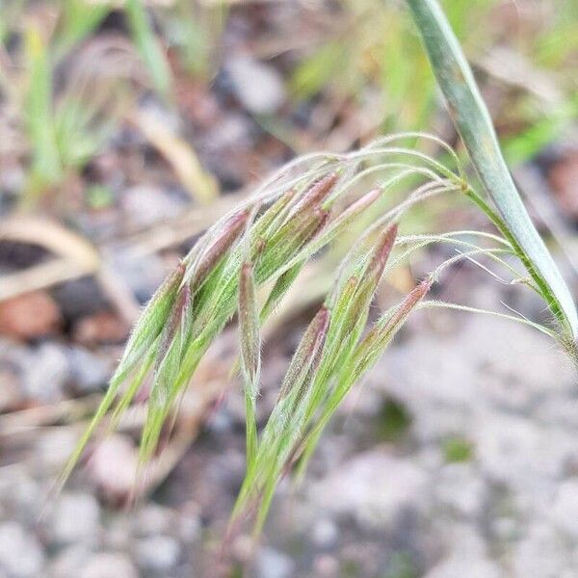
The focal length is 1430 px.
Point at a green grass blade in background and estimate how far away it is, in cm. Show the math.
Pixel: (39, 114)
Opposite edges: (34, 27), (43, 187)
Apparent size = √((43 − 34)² + (187 − 27)²) = 160 px
Real size ≈ 3.8 cm
Distance = focal length × real size / apparent size = 1430 × 3.8 / 160 = 34.0 cm
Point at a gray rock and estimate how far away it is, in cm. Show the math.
Pixel: (374, 488)
Opposite edges: (311, 491), (427, 486)
Apparent size = √((427 − 311)² + (491 − 486)²) = 116 px
Real size ≈ 2.4 cm
Distance = focal length × real size / apparent size = 1430 × 2.4 / 116 = 29.6 cm
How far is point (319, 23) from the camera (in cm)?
42.4
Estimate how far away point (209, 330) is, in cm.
19.4
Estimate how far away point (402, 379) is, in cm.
32.6
